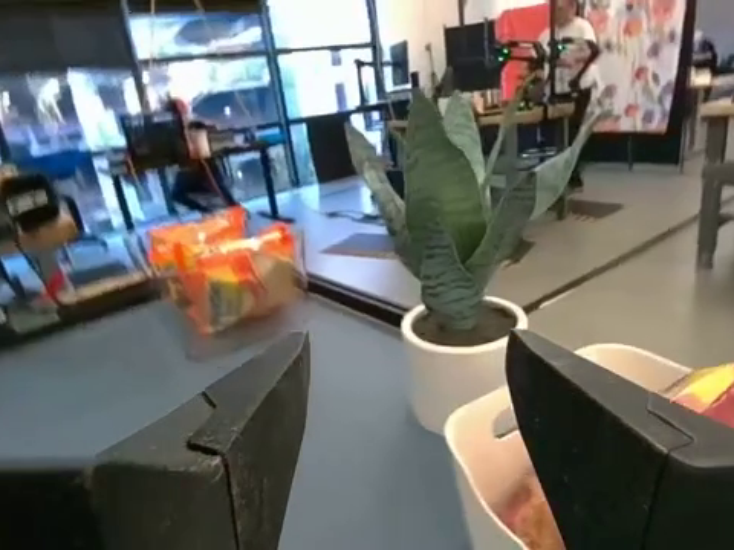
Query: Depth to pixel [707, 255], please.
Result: Approximately 2507 mm
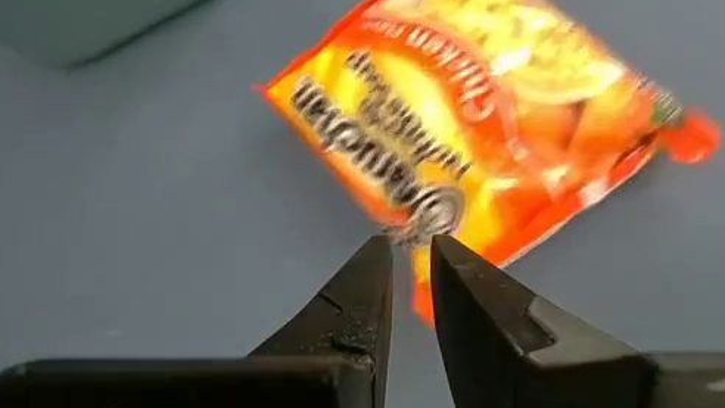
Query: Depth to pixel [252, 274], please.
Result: Approximately 210 mm
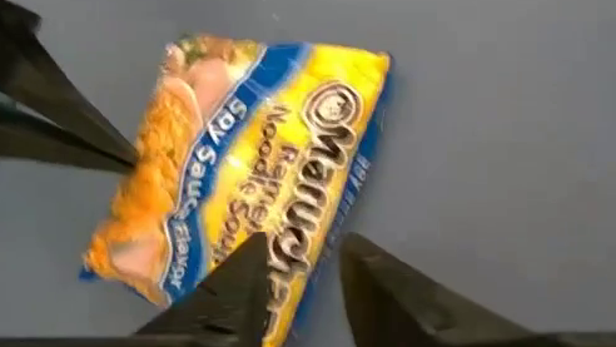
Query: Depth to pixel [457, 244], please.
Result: Approximately 147 mm
